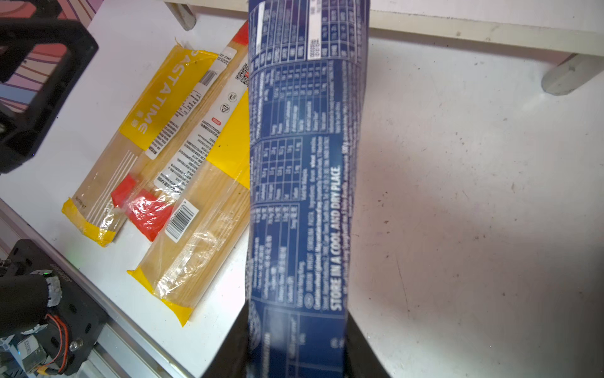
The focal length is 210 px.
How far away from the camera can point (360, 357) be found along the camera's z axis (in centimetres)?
6.1

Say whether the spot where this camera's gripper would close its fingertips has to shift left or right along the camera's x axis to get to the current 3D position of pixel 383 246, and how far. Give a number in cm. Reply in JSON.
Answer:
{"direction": "right", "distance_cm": 9.2}

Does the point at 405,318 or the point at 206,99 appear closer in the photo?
the point at 405,318

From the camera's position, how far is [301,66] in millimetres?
74

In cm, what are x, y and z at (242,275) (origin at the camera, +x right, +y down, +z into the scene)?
(-5.2, 9.0, 23.2)

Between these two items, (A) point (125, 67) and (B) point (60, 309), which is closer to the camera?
(B) point (60, 309)

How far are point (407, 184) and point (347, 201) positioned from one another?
179 mm

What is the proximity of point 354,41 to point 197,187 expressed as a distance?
0.209m

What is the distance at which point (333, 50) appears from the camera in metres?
0.072

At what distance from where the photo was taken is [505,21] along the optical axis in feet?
0.519

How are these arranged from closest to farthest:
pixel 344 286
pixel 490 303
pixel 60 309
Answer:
pixel 344 286 < pixel 490 303 < pixel 60 309

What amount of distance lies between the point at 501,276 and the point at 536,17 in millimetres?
188

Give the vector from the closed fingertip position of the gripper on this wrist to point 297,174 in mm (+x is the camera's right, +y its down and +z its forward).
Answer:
(3, -55, -28)

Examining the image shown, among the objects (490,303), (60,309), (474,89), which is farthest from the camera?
(60,309)

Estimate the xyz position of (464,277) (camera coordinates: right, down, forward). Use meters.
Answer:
(0.153, 0.074, 0.185)

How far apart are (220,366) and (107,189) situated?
0.301 meters

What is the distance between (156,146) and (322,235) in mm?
261

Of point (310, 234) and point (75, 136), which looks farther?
point (75, 136)

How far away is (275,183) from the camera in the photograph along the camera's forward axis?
0.225ft

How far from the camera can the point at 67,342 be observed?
248 mm

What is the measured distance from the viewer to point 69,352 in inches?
9.77

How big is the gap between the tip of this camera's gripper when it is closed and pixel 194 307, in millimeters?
191

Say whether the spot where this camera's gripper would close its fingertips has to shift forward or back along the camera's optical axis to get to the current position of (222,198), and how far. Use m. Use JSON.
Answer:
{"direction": "forward", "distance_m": 0.131}

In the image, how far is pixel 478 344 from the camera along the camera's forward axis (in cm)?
17.4

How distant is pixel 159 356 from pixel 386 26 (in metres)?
0.392

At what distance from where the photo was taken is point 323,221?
63 millimetres

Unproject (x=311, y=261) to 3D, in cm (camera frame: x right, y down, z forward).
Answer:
(0.6, 2.0, 6.2)
